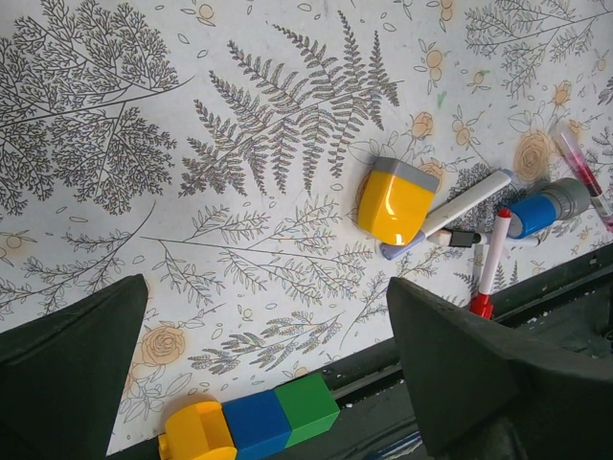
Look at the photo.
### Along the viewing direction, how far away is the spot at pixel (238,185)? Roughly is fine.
Approx. 10 inches

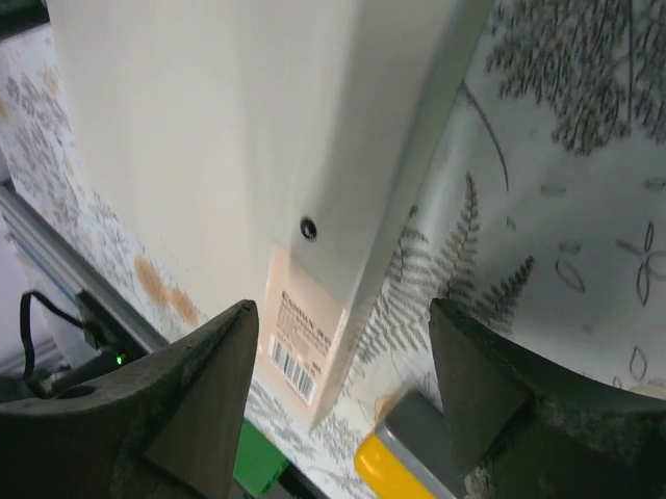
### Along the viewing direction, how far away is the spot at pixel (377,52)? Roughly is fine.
Approx. 5 inches

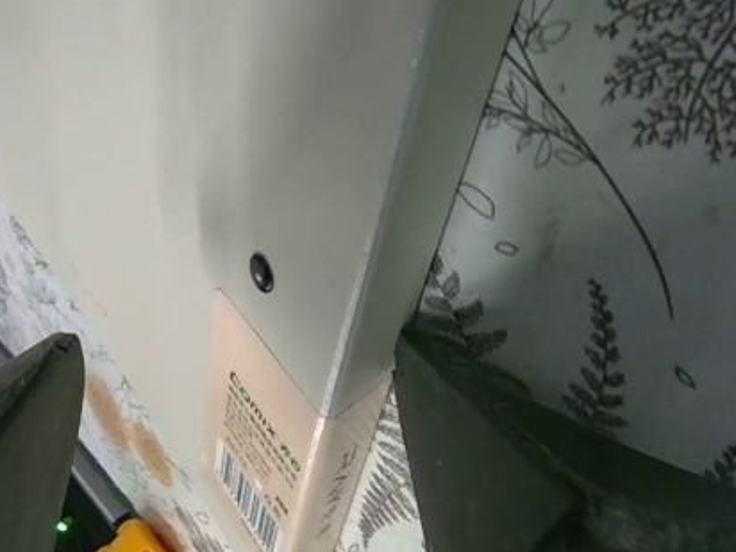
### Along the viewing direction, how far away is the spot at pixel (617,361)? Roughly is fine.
Approx. 5 inches

